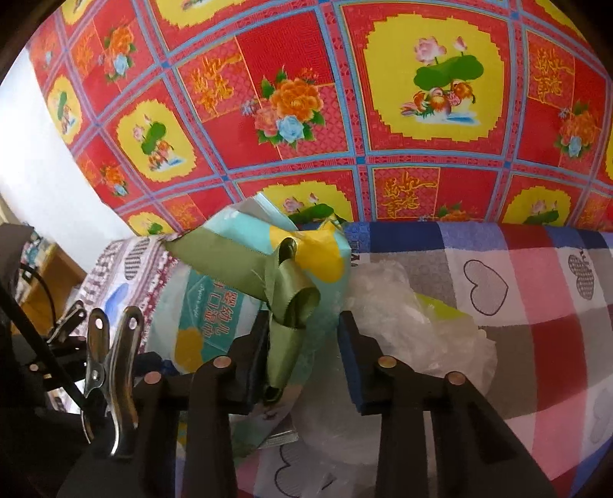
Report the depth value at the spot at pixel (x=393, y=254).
21.2 centimeters
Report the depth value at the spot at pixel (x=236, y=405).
6.5 centimeters
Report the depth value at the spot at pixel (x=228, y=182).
24.8 centimeters
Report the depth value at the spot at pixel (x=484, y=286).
16.4 centimeters
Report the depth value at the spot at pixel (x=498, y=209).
19.1 centimeters
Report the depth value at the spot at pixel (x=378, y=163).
19.4 centimeters
